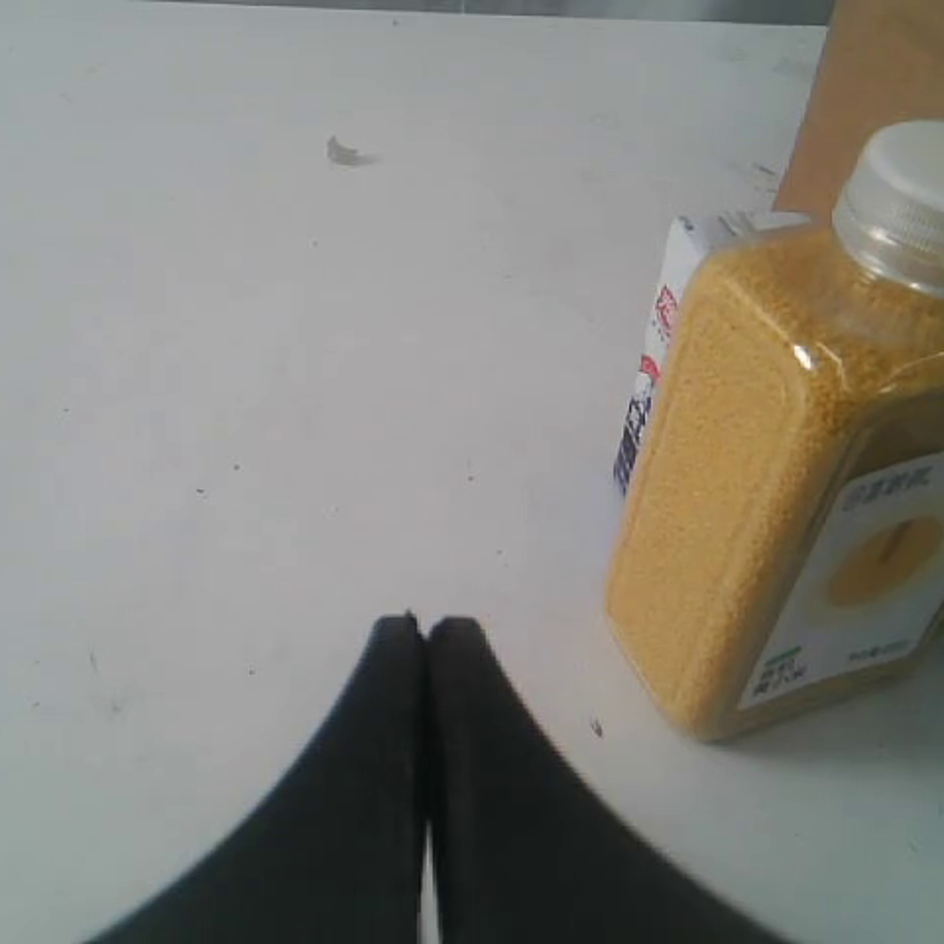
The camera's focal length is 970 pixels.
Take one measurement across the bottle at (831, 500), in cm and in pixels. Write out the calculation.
True span: about 15.3 cm
Edges: (770, 720), (938, 122)
Apparent span = sqrt((938 - 770)^2 + (720 - 122)^2) = 621 px
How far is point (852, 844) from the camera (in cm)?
24.4
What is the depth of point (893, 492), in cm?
20.6
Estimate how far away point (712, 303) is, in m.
0.21
